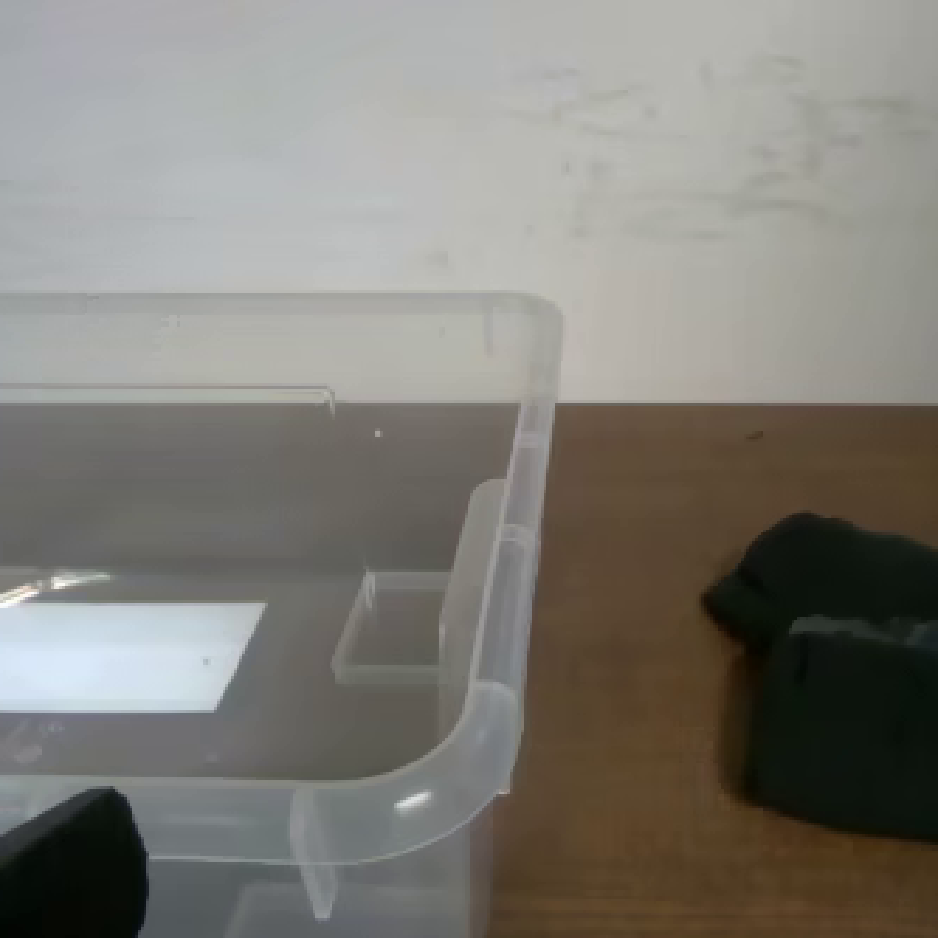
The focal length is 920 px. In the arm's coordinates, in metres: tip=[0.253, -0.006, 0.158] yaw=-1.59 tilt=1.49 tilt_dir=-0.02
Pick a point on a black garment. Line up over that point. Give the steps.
Black garment: at (916, 745)
Spot straight below the gripper: below the image
Error right in the image ≈ 0.114 m
Error up in the image ≈ 0.164 m
Image right, in the arm's axes = (cos(yaw), sin(yaw)) = (cos(-1.59), sin(-1.59)) = (-0.019, -1.000)
Image up, in the arm's axes = (-sin(yaw), cos(yaw)) = (1.000, -0.019)
Move = error right * image right + error up * image up = 0.114 * (-0.019, -1.000) + 0.164 * (1.000, -0.019) = (0.162, -0.117) m
New position = tip + move = (0.253, -0.006) + (0.162, -0.117) = (0.415, -0.123) m
Length of the move = sqrt(0.162^2 + (-0.117)^2) = 0.200 m
Lined up before moving (within 0.02 m)? 0.200 >= 0.02, so no
